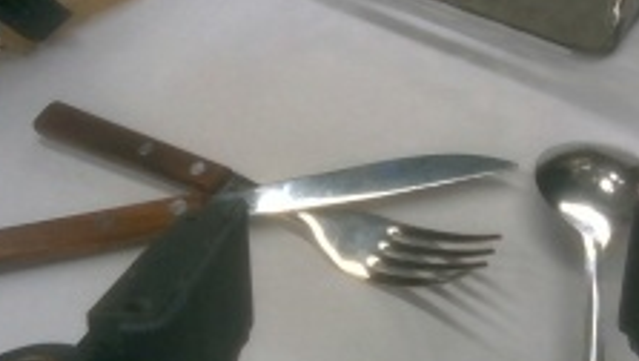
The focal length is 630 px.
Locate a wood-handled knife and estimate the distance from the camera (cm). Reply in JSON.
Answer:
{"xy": [348, 190], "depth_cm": 21.8}

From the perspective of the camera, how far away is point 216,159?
0.818 feet

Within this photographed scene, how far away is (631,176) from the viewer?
19.7cm

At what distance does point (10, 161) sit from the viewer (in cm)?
27.5

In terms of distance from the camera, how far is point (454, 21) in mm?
268

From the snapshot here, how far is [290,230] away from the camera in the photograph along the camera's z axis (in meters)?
0.220

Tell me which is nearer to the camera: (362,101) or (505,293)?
(505,293)

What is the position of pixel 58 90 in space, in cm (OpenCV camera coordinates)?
(-11.8, -4.1, 29.8)

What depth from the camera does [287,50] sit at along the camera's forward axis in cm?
28.1

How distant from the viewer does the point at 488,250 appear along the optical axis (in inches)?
7.66

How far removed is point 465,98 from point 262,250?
9.8 centimetres

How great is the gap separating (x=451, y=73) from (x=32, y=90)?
0.192m

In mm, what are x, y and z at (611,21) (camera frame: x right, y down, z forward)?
(109, -59, 223)

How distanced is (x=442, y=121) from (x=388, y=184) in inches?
1.56

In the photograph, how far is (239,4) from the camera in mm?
310

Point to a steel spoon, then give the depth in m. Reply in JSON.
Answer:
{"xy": [597, 190], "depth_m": 0.198}

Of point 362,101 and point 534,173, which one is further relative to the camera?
point 362,101

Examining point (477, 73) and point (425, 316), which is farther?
point (477, 73)

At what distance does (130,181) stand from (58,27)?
0.124 m
